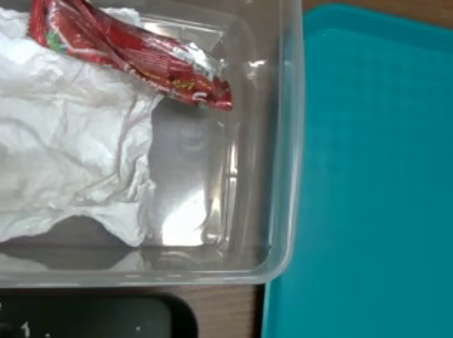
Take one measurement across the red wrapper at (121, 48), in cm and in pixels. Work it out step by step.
Physical span ≈ 13.3 cm
Opposite edges: (32, 3), (232, 104)
Span in pixels = sqrt((232 - 32)^2 + (104 - 3)^2) = 224 px
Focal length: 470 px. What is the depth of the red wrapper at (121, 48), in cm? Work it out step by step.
Distance = focal length * physical span / span in pixels = 470 * 13.3 / 224 = 27.9 cm
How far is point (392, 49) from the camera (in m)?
0.39
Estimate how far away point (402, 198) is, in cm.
38.5
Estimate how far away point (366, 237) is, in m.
0.37
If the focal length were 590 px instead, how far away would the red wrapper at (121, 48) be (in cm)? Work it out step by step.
Distance = focal length * physical span / span in pixels = 590 * 13.3 / 224 = 35.0 cm
